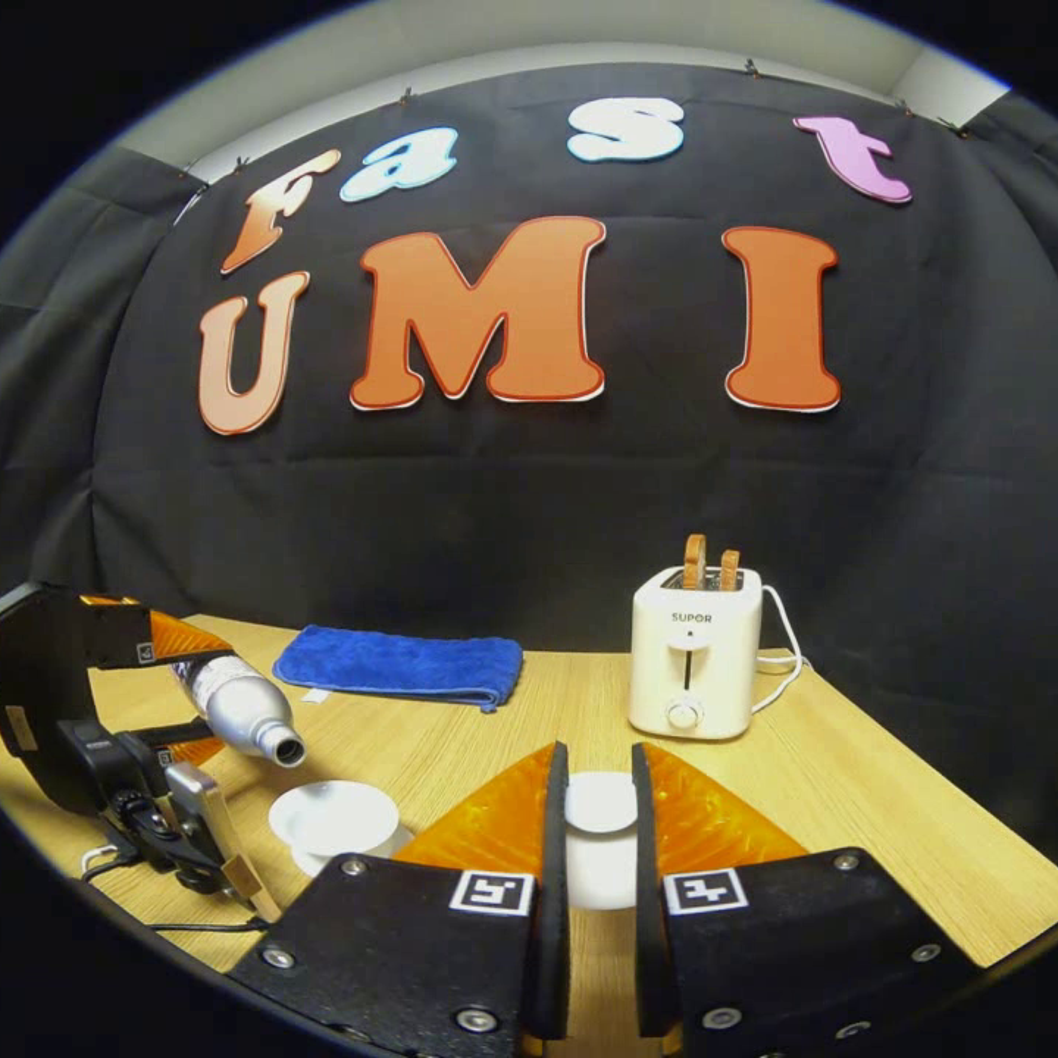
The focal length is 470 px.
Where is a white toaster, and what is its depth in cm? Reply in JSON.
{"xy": [697, 626], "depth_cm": 40.3}
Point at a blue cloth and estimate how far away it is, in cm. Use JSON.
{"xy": [363, 663], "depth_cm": 57.6}
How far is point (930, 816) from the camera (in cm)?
22.8
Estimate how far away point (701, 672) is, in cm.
40.7
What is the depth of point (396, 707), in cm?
49.3
